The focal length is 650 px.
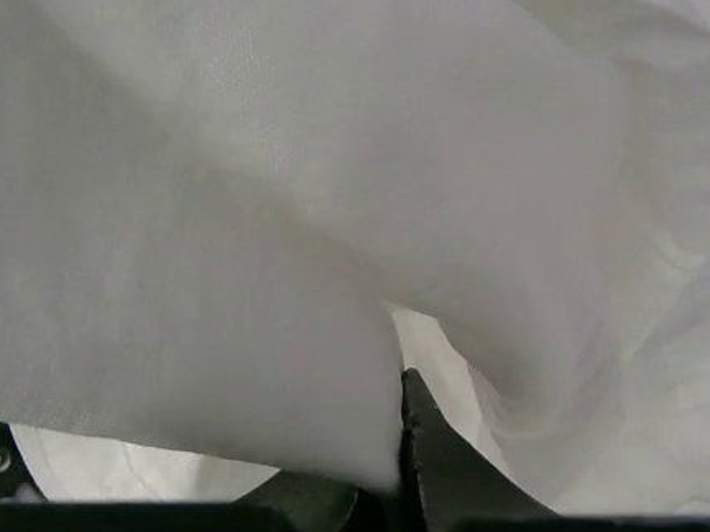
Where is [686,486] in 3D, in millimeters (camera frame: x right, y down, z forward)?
(138, 92, 253)

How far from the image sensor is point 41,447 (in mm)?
378

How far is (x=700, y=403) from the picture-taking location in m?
0.260

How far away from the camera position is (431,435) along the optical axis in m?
0.105

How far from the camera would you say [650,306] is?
0.890ft

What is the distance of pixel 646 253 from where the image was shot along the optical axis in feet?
0.868

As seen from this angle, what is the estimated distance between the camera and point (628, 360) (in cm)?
27.5

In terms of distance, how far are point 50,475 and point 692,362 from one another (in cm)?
34.1

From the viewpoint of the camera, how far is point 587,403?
27.2cm

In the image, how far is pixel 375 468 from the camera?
9.2cm

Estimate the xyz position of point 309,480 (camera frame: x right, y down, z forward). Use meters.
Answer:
(-0.006, 0.029, 0.087)

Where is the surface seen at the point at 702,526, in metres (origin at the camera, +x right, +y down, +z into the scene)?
(0.019, 0.014, 0.032)

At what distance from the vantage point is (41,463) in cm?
37.3
